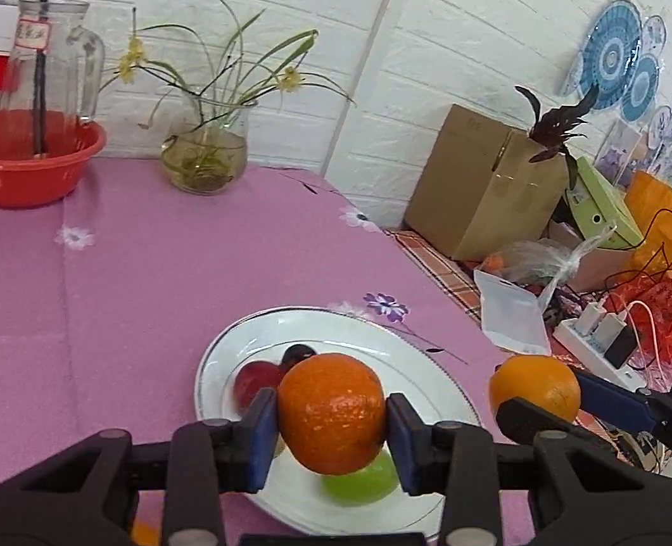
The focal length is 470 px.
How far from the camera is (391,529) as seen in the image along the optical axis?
0.249m

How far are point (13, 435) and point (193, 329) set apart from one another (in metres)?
0.164

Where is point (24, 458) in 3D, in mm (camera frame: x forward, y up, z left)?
(208, -103, 176)

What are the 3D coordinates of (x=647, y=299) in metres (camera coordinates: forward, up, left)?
(0.945, -0.055, -0.742)

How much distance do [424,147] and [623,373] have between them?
0.528m

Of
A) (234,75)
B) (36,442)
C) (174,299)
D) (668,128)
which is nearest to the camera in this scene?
(36,442)

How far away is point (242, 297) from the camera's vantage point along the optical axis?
40.8cm

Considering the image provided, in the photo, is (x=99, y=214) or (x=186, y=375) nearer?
(x=186, y=375)

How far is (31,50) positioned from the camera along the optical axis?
34.9 cm

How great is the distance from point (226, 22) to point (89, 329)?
432 millimetres

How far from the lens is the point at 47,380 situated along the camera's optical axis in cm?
25.9

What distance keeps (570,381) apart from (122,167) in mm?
552

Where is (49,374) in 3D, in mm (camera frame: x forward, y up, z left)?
(264, -65, 189)

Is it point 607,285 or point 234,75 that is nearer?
point 234,75

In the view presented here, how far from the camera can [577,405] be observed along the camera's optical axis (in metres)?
0.183

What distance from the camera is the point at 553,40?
0.817 m

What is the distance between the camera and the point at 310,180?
70.0 cm

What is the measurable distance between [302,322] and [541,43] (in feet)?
2.644

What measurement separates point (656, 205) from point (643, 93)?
348 mm

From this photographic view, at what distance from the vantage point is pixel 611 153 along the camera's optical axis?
46.28 inches

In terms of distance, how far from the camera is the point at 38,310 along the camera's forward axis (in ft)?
1.001

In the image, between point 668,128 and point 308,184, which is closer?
point 308,184

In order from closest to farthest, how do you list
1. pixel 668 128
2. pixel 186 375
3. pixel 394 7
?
pixel 186 375
pixel 394 7
pixel 668 128
